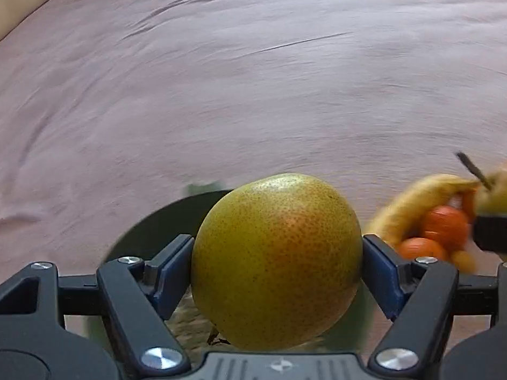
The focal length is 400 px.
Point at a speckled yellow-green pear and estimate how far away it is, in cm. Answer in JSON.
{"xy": [277, 261], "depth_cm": 11.8}
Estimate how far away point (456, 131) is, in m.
0.468
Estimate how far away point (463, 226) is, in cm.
32.8
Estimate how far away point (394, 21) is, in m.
0.742
